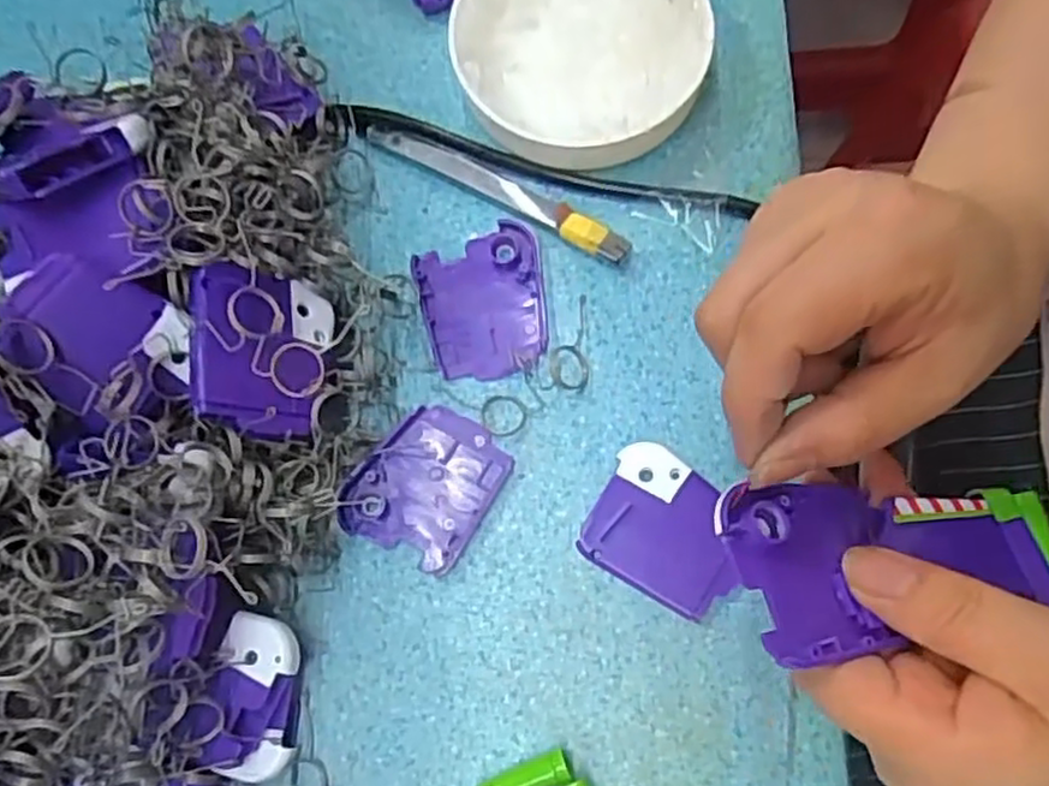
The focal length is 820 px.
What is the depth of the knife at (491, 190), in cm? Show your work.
Edge pixels: (376, 130), (627, 259)
Physical span parallel to the image plane: about 11.9 cm
Apparent span = sqrt((627 - 376)^2 + (259 - 130)^2) = 282 px
Distance from the camera = focal length * physical span / apparent span = 820 * 11.9 / 282 = 34.6 cm
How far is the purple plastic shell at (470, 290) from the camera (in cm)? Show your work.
Edge pixels: (501, 220), (501, 378)
Physical span parallel to the image plane: about 6.6 cm
Apparent span = 378 - 220 = 158 px
Distance from the camera = focal length * physical span / apparent span = 820 * 6.6 / 158 = 34.3 cm
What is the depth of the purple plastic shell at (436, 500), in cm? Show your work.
Edge pixels: (465, 416), (386, 548)
Physical span parallel to the image plane: about 6.1 cm
Apparent span = sqrt((465 - 386)^2 + (548 - 416)^2) = 154 px
Distance from the camera = focal length * physical span / apparent span = 820 * 6.1 / 154 = 32.5 cm
